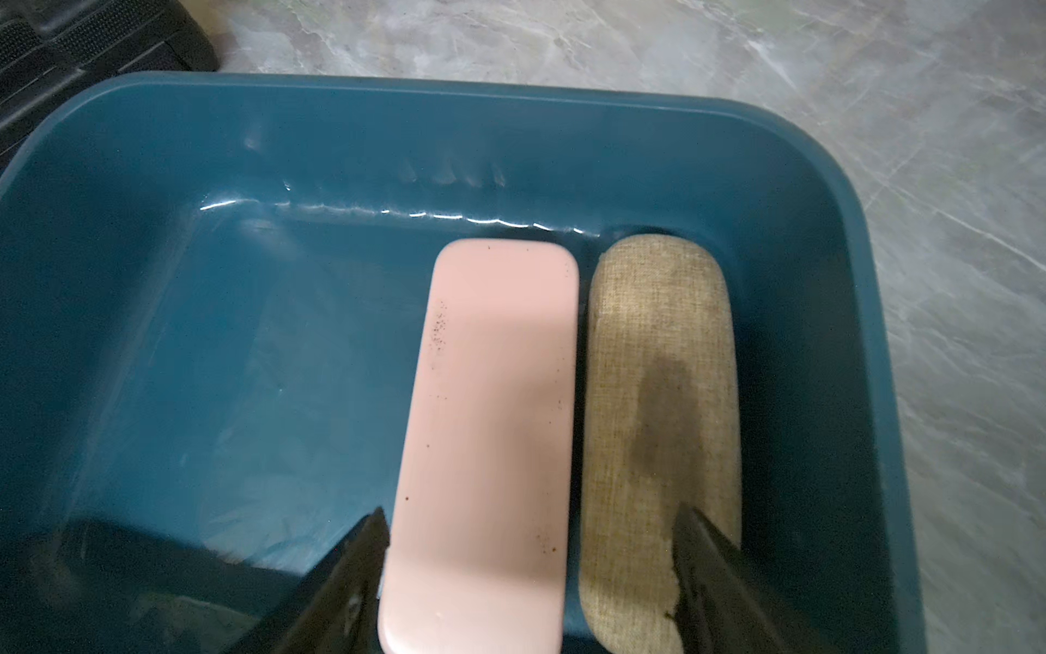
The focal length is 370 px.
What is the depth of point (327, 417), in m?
0.19
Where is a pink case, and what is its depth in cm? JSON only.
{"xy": [474, 587], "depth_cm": 13.6}
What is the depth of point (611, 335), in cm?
15.6
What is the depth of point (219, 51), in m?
0.28
